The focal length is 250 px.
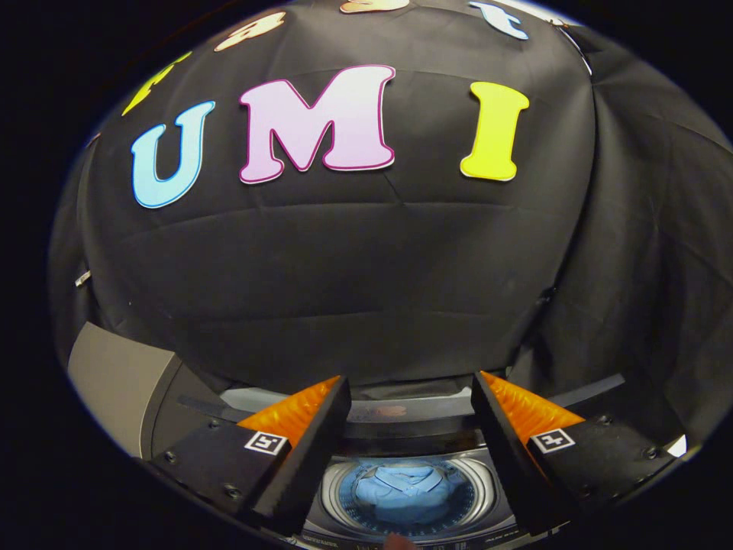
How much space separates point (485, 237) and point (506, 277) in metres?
0.16

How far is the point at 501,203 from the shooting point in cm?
52.3

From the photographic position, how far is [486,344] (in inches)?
30.43

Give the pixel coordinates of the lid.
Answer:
[408, 412]

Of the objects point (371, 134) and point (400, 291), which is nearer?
point (371, 134)

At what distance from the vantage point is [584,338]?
0.52 m

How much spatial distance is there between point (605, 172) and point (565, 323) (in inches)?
22.16

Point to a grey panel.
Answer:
(117, 383)

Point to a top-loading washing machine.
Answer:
(469, 489)

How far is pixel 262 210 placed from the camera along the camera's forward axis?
54.5cm

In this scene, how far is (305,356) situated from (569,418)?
2.617ft

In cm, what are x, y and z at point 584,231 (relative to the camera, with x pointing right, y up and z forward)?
(60.5, 15.7, 50.0)

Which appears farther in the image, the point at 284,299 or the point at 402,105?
the point at 284,299

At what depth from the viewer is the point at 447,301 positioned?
672 mm

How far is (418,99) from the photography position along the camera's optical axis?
1.351 feet

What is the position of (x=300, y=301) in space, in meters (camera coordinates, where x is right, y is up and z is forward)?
(-0.182, -0.080, 0.665)

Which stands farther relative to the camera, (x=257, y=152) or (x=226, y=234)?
(x=226, y=234)

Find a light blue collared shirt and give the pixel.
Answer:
(404, 489)

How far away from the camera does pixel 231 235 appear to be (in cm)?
57.2

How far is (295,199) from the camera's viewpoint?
0.54 meters

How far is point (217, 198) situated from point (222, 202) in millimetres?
18
